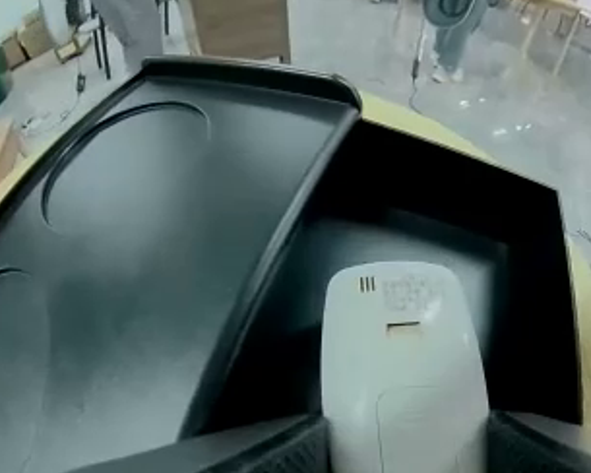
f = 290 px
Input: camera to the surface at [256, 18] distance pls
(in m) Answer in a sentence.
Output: The surface at [256, 18] has a depth from the camera of 1.48 m.
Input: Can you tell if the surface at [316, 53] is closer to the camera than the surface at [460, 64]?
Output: no
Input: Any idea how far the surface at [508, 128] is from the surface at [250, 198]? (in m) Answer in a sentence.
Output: A straight line from the surface at [508, 128] to the surface at [250, 198] would be 1.84 m long.
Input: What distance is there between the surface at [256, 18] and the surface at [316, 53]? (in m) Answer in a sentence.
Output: From the surface at [256, 18] to the surface at [316, 53] it is 0.75 m.
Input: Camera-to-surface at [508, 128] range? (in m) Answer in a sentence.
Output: The camera sees the surface at [508, 128] at a depth of 1.36 m.
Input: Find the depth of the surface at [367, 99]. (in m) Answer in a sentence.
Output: Seen from the camera, the surface at [367, 99] lies at a depth of 0.26 m.
